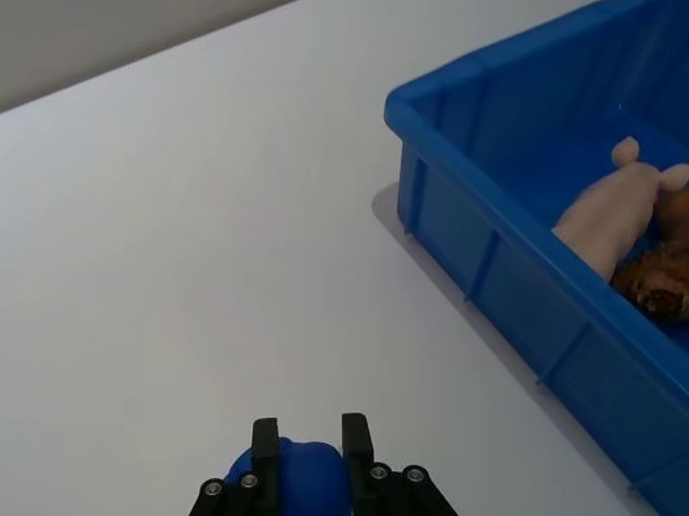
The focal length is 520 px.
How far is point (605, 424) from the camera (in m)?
0.184
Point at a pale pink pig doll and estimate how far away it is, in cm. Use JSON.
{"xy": [601, 225], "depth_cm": 18.9}
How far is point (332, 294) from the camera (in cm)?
24.3
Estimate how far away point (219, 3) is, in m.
0.380
